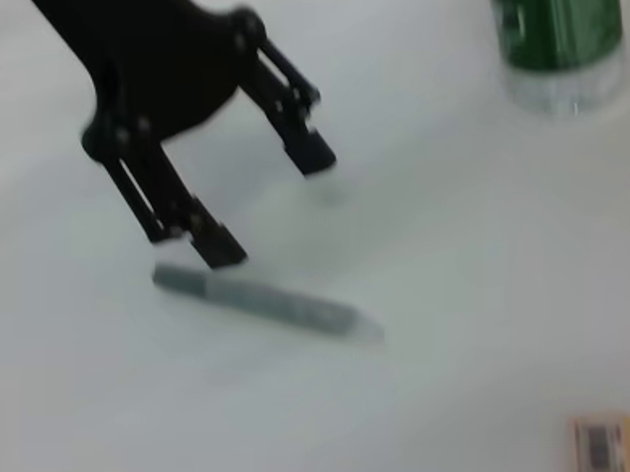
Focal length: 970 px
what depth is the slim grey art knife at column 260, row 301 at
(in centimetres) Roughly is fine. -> ~45 centimetres
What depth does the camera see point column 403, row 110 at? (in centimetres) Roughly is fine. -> ~54 centimetres
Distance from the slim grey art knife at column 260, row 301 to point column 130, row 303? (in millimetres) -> ~79 millimetres
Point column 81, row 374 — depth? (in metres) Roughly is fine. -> ~0.46 metres
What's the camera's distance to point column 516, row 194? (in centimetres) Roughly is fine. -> ~46 centimetres
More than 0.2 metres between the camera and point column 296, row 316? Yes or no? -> yes
